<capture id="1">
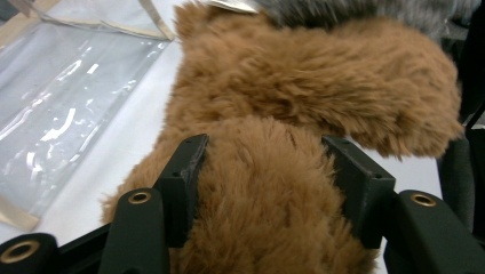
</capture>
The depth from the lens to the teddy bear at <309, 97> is 119 mm.
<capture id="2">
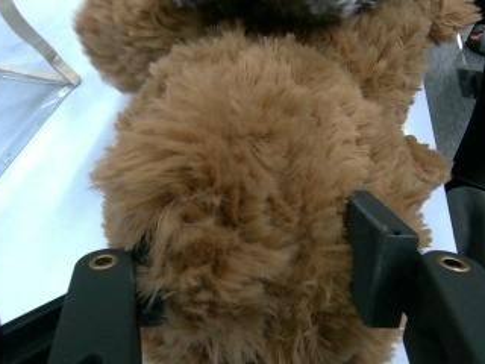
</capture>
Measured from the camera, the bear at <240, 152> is 82 mm away.
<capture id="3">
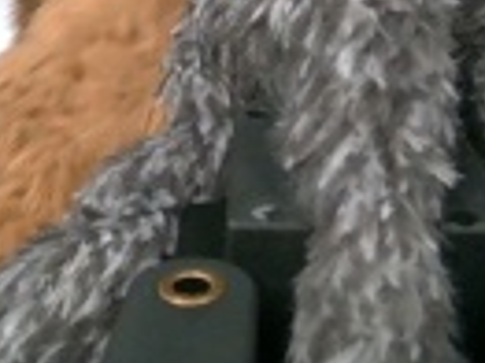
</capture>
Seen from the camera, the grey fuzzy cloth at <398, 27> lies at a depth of 81 mm.
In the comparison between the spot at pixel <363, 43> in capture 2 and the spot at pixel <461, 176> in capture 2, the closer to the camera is the spot at pixel <363, 43> in capture 2.
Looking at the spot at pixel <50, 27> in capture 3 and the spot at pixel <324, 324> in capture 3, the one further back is the spot at pixel <50, 27> in capture 3.
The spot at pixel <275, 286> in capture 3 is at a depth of 79 mm.
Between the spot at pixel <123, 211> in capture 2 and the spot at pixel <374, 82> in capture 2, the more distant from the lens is the spot at pixel <374, 82> in capture 2.
